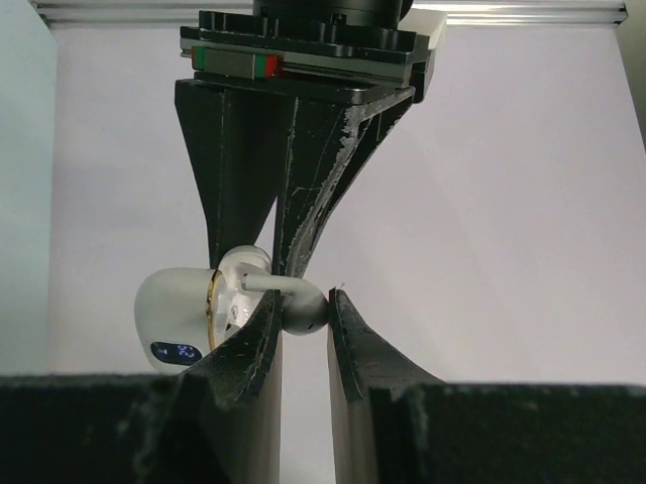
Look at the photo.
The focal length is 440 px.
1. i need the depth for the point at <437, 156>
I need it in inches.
26.6 inches
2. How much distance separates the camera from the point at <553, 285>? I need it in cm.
66.1 centimetres
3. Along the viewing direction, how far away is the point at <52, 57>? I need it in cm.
61.4 centimetres
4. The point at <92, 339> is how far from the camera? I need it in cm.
56.0 centimetres
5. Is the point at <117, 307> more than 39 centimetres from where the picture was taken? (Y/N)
Y
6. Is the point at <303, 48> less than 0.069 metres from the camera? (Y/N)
N
